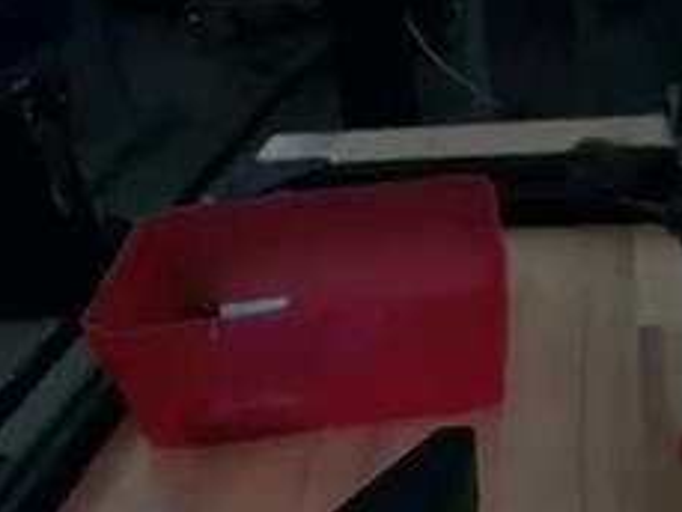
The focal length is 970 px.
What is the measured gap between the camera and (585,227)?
577 mm

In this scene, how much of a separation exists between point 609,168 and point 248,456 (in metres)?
0.203

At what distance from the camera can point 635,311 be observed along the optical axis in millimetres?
486

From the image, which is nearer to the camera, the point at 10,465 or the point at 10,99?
the point at 10,465

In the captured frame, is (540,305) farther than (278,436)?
Yes

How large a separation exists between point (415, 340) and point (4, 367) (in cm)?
208.1

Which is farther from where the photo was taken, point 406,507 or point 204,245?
point 204,245

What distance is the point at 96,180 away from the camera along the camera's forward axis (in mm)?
3081

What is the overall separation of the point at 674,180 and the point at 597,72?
8.846ft

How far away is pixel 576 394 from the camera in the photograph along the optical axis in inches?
17.08

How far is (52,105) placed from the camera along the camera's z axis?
2524 mm

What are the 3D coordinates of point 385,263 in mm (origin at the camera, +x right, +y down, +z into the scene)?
(25, 4, 523)

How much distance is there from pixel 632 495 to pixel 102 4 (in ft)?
10.693

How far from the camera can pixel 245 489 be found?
1.383 feet

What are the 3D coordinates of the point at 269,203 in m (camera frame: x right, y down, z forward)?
(-0.035, -0.027, 0.526)

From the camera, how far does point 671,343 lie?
0.456 meters

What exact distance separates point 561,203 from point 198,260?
0.723ft

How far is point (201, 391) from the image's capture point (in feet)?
1.419

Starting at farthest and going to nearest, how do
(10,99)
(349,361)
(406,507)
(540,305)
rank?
1. (10,99)
2. (540,305)
3. (349,361)
4. (406,507)

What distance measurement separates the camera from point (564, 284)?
1.720ft

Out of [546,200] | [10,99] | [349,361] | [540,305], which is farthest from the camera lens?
[10,99]

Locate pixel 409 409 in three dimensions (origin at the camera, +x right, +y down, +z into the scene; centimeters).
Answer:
(3.2, 6.9, 43.4)

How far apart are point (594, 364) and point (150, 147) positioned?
10.012ft
